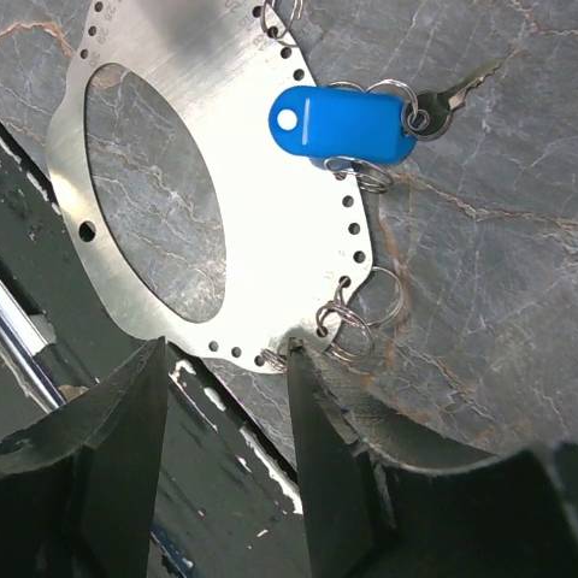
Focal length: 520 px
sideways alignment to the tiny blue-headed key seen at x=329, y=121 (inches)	right: 1.3
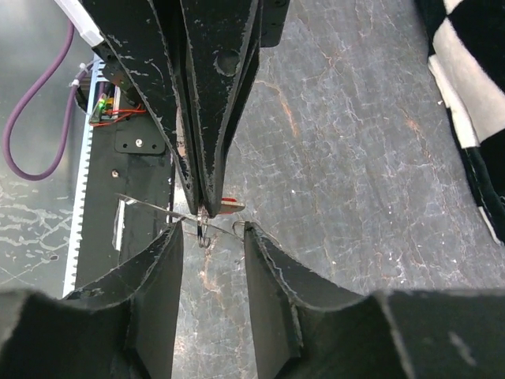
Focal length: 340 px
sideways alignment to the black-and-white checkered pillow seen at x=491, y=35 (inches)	right: 12.6
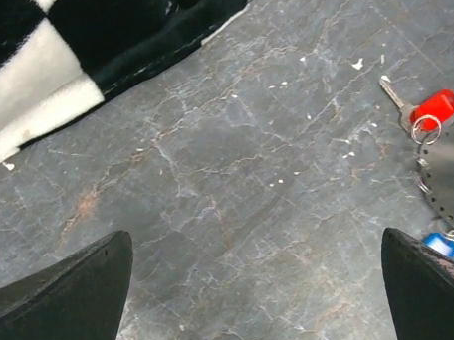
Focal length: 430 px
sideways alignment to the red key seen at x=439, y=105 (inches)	right: 5.7
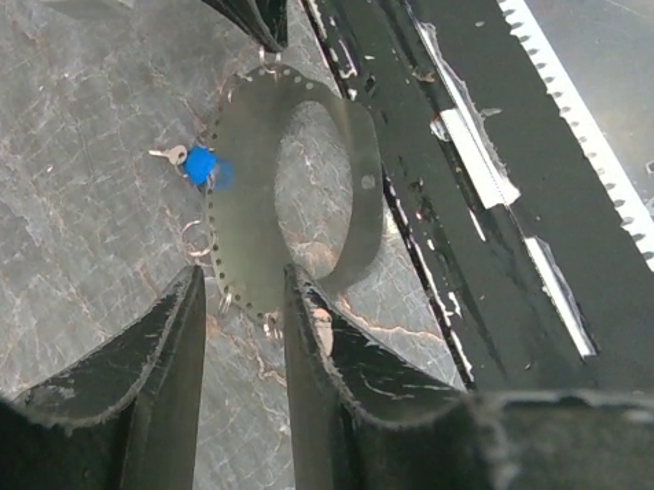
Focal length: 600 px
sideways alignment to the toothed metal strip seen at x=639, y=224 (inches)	right: 8.8
